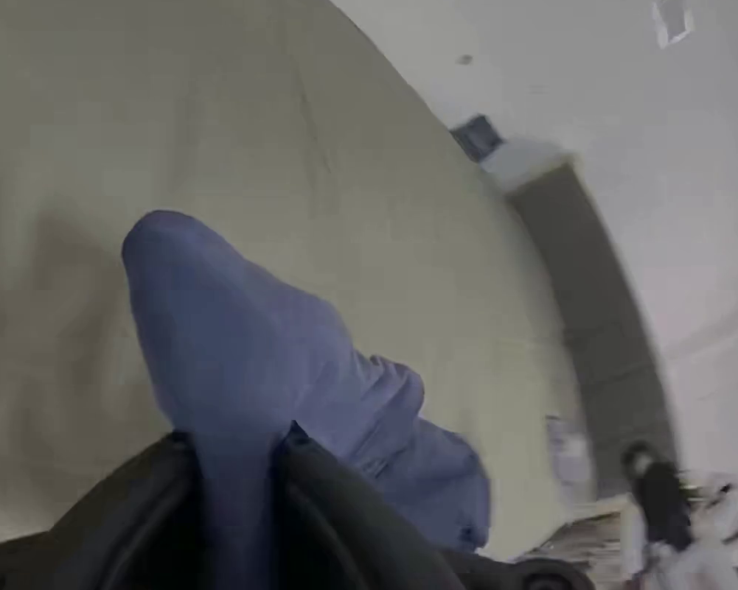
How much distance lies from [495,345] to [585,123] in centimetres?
114.3

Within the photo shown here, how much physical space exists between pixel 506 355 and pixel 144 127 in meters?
0.737

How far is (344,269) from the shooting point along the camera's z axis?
40.9cm

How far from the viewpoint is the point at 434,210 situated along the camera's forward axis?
732 mm

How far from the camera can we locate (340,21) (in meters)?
0.869

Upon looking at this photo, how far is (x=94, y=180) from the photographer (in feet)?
0.664

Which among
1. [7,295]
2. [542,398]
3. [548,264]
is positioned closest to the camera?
[7,295]

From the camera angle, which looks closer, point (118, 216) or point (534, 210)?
point (118, 216)

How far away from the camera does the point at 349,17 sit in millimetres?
978

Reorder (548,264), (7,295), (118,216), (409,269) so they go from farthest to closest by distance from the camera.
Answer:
(548,264)
(409,269)
(118,216)
(7,295)

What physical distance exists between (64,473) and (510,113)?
154.2cm

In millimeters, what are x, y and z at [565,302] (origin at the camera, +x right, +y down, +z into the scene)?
(650, 37, 1308)

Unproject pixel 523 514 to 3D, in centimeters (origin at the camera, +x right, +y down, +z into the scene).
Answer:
(29.5, 38.4, 66.8)

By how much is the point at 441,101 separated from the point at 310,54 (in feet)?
2.741

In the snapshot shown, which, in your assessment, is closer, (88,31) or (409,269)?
(88,31)

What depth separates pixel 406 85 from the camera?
1.080m

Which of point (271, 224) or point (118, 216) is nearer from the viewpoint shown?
point (118, 216)

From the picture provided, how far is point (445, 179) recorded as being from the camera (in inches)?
36.06

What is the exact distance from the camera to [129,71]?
248 millimetres

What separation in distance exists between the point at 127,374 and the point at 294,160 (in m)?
0.284

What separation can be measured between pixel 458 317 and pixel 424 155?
15.02 inches

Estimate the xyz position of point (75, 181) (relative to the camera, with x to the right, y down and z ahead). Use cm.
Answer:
(-16.5, -6.4, 19.0)

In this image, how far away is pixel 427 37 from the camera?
107.6cm
